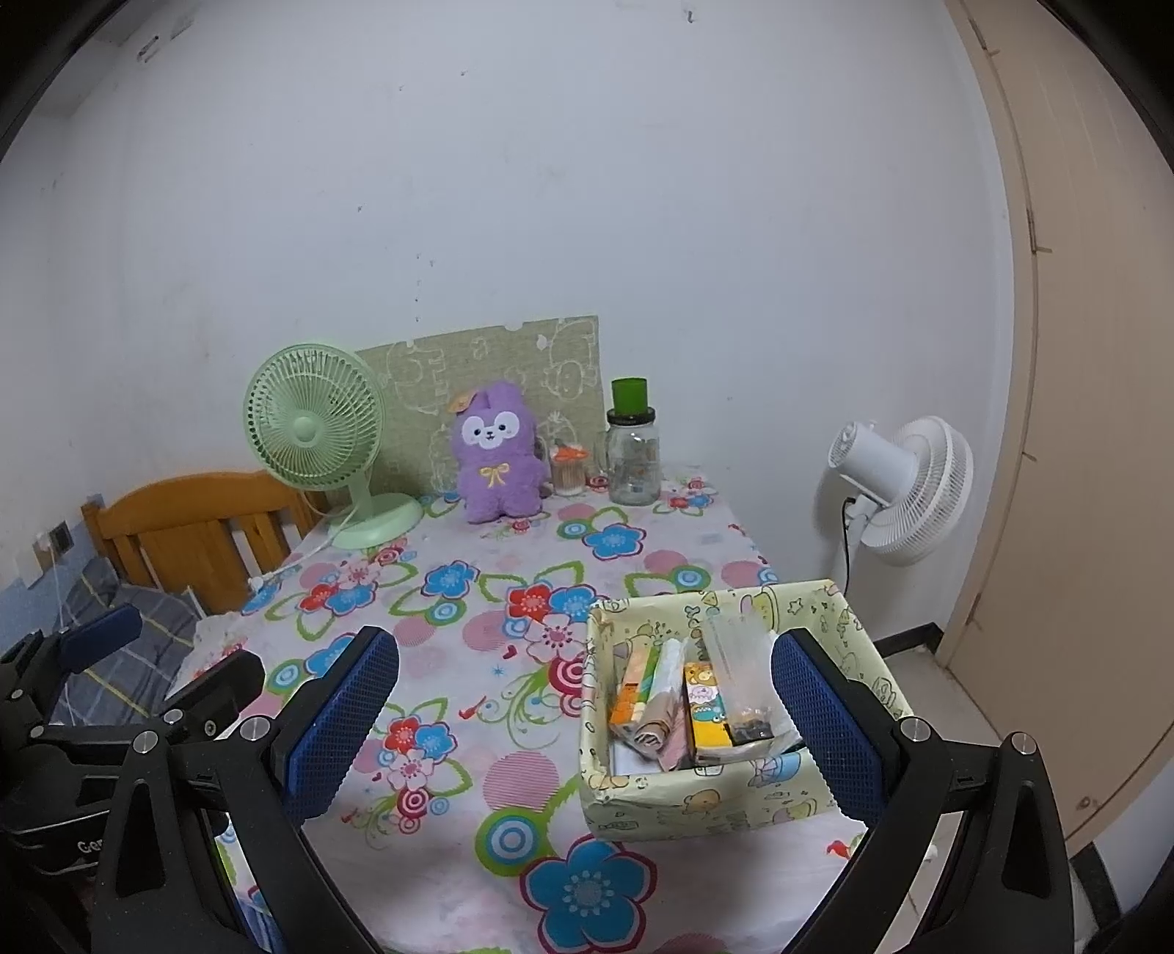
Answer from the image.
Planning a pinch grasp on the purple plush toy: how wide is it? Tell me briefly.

Just about 12.7 cm.

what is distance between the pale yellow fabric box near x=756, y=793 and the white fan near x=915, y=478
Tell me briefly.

Just about 68.2 cm.

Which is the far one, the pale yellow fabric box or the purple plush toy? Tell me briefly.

The purple plush toy lies farther out.

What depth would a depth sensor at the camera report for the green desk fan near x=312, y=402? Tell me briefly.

Estimated at 51.3 cm.

